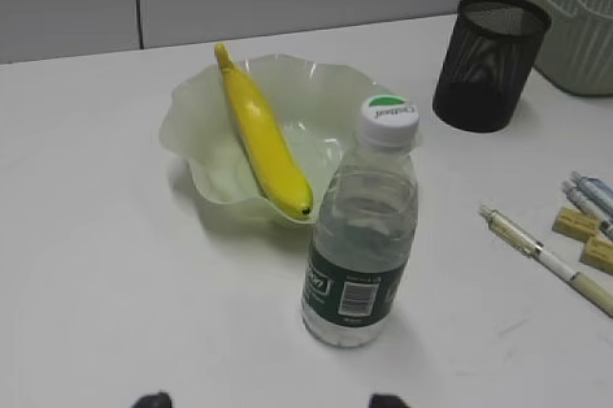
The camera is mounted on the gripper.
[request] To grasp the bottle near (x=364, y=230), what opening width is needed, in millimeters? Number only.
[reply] 55
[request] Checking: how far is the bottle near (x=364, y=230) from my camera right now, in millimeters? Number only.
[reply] 360
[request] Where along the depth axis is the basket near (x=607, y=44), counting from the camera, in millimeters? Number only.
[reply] 618
